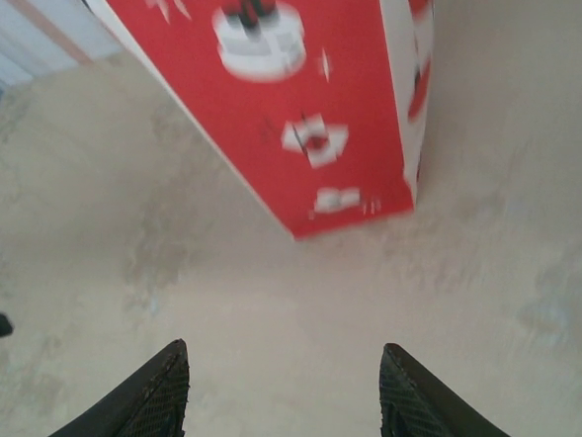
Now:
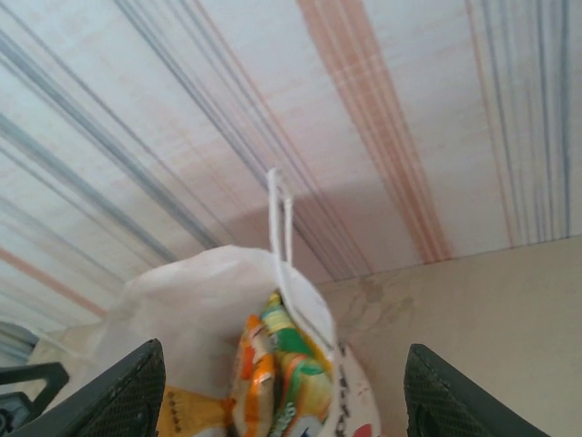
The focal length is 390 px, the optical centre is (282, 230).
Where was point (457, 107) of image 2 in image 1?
out of view
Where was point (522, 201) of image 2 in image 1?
out of view
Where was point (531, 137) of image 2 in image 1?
out of view
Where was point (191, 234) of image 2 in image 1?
out of view
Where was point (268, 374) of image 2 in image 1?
out of view
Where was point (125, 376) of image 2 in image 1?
on the gripper
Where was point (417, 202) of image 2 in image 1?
out of view
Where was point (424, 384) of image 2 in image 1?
on the gripper
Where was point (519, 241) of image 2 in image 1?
out of view
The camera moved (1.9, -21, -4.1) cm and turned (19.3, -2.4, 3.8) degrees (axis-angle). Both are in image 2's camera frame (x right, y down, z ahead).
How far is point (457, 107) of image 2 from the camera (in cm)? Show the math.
In image 1: out of view, so can't triangulate
Depth by eye ≈ 32.8 cm
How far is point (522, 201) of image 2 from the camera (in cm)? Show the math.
In image 1: out of view, so can't triangulate
Depth by eye ≈ 40.2 cm
